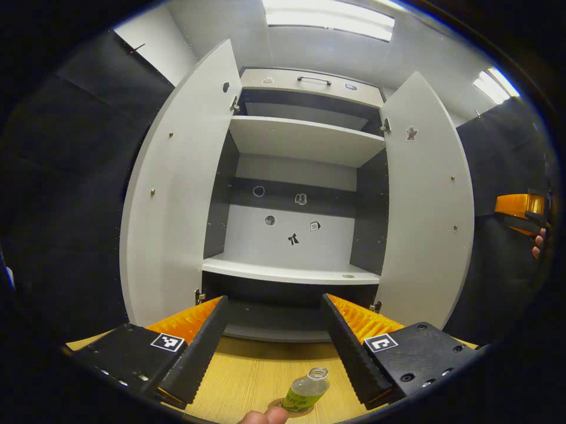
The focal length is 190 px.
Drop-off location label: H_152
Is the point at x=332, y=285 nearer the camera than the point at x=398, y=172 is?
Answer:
No
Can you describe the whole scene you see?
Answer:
A pale cabinet stands with both doors wide open, showing shelves and a few small stickers inside. Below it is a wooden surface where a person's fingertips are near a small clear bottle, and my black and orange gripper fingers reach in from the bottom. The surroundings are mostly dark, with bright lights on the ceiling.
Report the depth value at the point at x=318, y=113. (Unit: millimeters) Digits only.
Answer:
595
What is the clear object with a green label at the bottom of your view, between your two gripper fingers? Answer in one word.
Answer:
Bottle
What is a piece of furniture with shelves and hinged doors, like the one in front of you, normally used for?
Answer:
It is normally used for storing things out of the way.
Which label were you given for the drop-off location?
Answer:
The drop-off location label is H_152.
